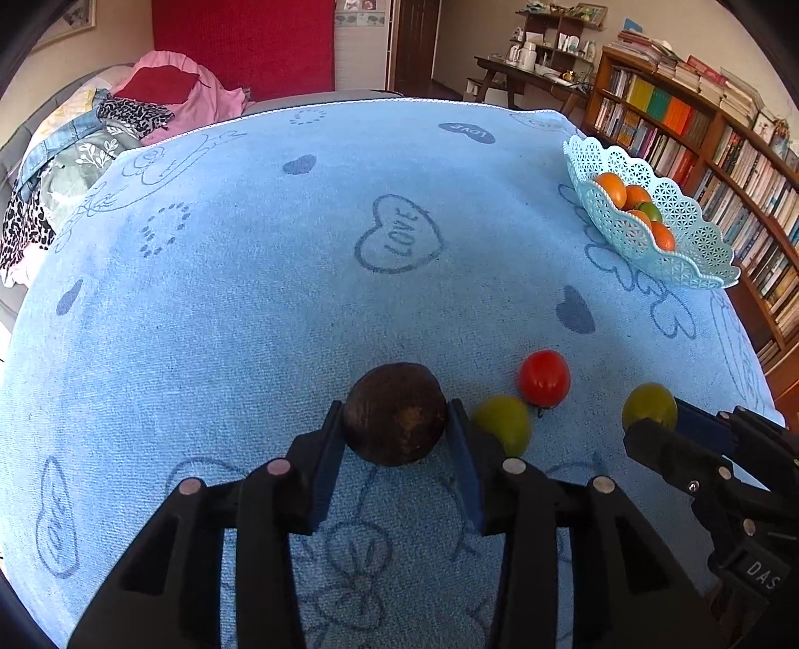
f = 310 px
Is the pixel column number of the red tomato at column 543, row 377 higher than that of the image's centre column? Yes
Of the left or right border of the picture, which does the red tomato at column 543, row 377 sit away from? Left
